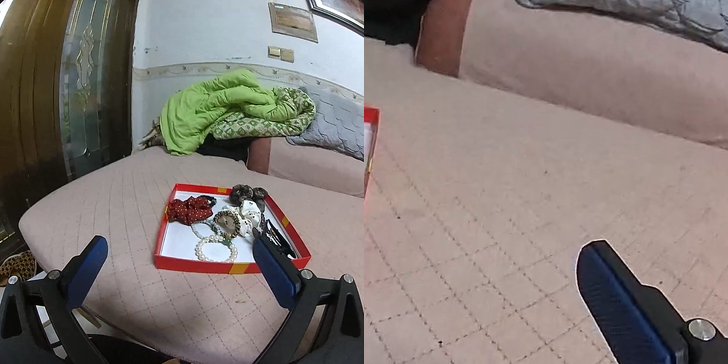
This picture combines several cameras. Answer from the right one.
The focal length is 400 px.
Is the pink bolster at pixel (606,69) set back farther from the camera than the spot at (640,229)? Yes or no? Yes.
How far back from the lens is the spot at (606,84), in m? About 0.742 meters from the camera.
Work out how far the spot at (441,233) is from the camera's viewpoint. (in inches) I'd say 13.2 inches.
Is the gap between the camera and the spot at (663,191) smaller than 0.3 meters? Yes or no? No.
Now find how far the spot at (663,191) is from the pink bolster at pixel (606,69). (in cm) Somewhere around 30.0 centimeters.
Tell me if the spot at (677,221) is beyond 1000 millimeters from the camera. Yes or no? No.
